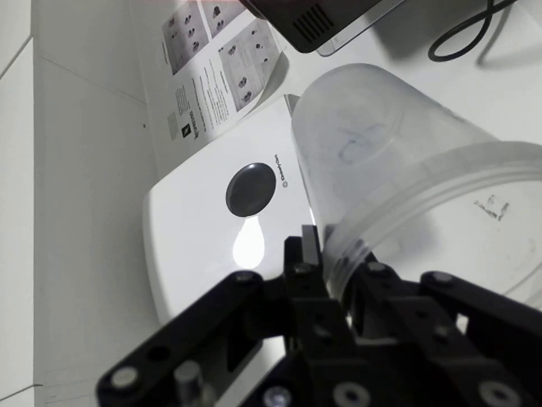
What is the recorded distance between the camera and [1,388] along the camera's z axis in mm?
494

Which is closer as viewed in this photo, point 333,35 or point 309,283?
point 309,283

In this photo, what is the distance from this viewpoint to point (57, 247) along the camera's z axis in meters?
0.56

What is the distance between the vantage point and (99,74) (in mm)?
818

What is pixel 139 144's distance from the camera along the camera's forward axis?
0.82 m

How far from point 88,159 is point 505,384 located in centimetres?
72.7

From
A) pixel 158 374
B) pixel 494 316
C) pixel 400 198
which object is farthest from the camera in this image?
pixel 400 198

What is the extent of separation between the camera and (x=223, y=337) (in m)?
0.10

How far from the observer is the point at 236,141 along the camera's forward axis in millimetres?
553

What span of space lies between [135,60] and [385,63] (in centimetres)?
65.1

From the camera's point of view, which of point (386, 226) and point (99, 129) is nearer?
point (386, 226)

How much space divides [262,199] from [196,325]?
15.87 inches

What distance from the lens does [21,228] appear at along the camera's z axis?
1.850 feet

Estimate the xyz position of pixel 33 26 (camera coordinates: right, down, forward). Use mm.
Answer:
(-461, -343, 719)

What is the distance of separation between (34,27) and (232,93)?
402 mm

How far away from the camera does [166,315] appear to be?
0.57 meters

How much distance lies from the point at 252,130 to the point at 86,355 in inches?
15.26

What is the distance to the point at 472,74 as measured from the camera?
51.7cm

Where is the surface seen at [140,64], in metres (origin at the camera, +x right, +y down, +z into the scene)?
(-0.336, -0.359, 0.976)

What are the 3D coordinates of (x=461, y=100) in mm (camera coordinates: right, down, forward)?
(245, -133, 518)

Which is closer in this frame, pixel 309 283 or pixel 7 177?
pixel 309 283

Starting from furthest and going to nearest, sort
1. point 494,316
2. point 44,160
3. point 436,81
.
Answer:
point 44,160 > point 436,81 > point 494,316

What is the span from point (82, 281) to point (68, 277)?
0.02 meters
